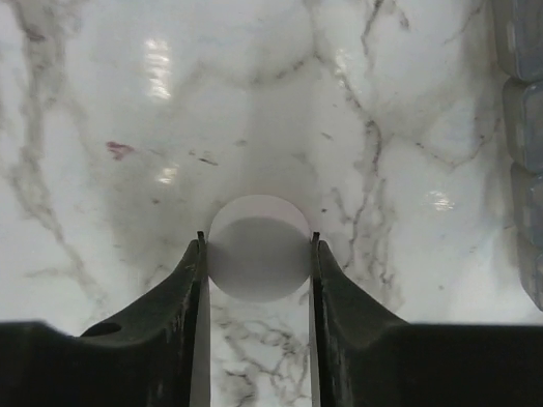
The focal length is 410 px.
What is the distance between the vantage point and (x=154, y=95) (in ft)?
0.44

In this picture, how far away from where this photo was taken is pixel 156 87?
0.13m

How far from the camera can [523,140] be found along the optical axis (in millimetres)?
117

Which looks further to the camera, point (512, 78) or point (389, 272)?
point (389, 272)

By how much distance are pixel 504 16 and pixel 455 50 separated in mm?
20

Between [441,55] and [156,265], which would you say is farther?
[156,265]

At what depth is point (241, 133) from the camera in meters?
0.14

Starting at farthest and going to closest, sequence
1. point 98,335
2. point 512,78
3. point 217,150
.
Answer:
1. point 217,150
2. point 512,78
3. point 98,335

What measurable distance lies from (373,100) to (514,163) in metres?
0.05

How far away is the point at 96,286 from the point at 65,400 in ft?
0.42

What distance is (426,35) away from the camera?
0.404 feet

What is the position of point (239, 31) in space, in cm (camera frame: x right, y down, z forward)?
(-1.0, -5.3, 12.4)

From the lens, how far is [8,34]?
127 mm

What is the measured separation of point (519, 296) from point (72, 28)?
19.6cm

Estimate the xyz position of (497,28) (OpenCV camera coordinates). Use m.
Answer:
(0.064, -0.050, 0.112)

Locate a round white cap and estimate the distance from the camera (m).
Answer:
(258,257), 0.140 m

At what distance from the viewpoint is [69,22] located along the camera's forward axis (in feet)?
0.41

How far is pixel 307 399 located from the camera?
200mm
